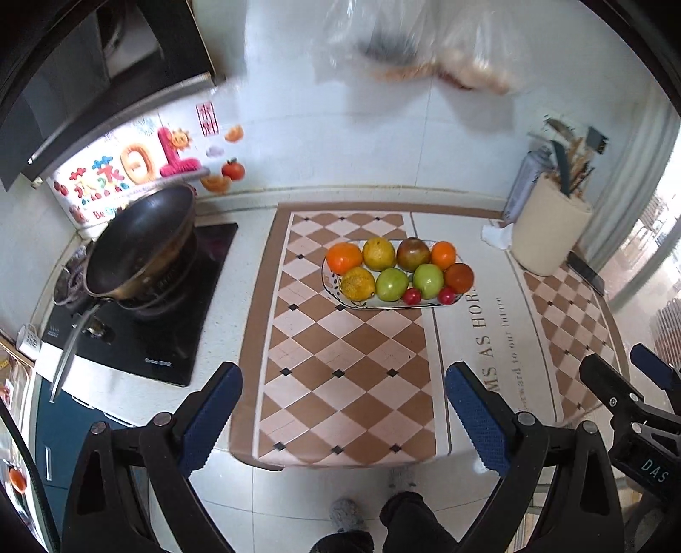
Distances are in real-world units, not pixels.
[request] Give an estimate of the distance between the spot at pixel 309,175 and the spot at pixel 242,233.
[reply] 207 millimetres.
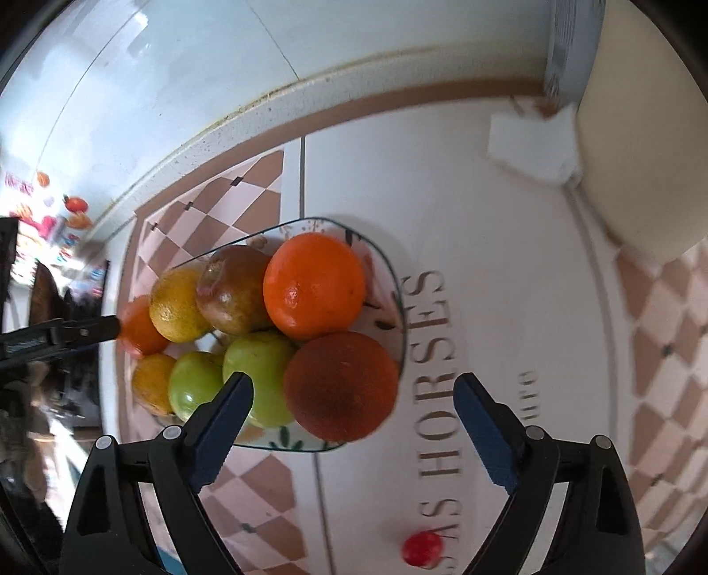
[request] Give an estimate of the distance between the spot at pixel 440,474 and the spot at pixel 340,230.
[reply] 173 millimetres.
